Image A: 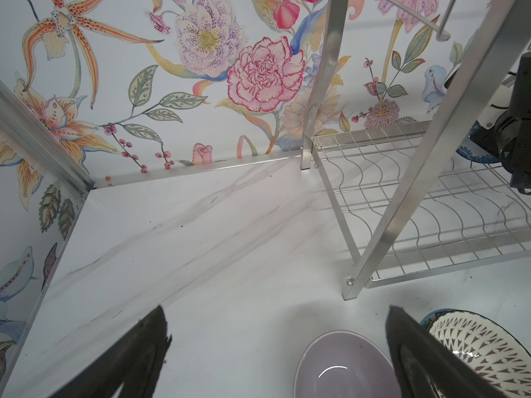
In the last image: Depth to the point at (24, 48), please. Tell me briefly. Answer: Maybe 36 centimetres.
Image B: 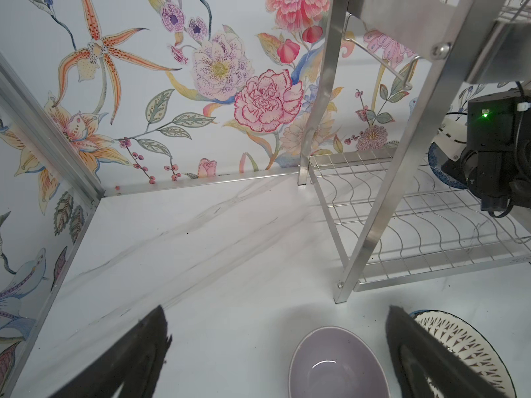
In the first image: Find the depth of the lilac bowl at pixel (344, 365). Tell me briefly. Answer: The camera is 28 centimetres from the lilac bowl at pixel (344, 365).
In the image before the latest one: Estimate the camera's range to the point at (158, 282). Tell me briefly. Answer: Maybe 38 centimetres.
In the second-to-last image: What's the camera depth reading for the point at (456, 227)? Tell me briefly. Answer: The camera is 38 centimetres from the point at (456, 227).
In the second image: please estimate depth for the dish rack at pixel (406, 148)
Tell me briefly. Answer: Somewhere near 16 centimetres.
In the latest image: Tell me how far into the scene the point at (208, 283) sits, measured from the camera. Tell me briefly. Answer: The depth is 40 centimetres.
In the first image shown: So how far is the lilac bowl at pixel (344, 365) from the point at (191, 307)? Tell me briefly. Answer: My estimate is 23 centimetres.
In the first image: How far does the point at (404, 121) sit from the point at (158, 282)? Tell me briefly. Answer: Around 66 centimetres.
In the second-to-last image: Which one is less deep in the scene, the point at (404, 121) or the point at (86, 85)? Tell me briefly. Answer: Looks like the point at (86, 85).
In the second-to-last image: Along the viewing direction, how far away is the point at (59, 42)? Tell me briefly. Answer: Looks like 36 centimetres.
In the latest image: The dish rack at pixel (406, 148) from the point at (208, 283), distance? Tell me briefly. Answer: About 36 centimetres, straight-line.
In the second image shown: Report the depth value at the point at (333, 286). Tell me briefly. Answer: 39 centimetres.
